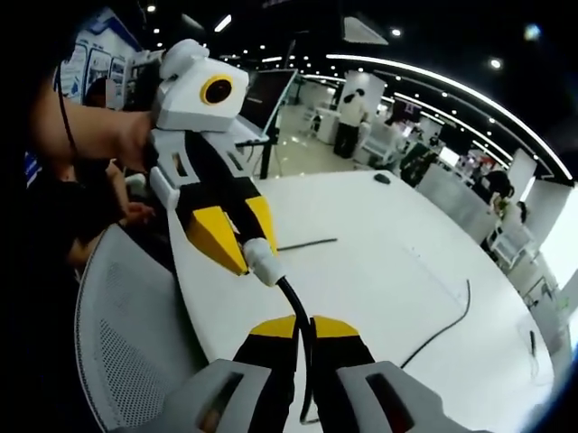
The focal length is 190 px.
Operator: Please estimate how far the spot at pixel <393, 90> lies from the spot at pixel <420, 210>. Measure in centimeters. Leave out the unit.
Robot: 623.7
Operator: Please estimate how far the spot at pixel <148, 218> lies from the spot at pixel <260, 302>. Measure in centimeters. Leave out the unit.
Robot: 50.5
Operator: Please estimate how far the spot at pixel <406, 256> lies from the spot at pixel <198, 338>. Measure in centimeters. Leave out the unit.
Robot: 55.9
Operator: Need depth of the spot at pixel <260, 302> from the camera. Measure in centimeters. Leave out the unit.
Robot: 31.3
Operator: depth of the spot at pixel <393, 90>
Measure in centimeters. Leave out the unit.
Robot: 452.2
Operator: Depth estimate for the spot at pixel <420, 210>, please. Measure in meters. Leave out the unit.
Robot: 0.787
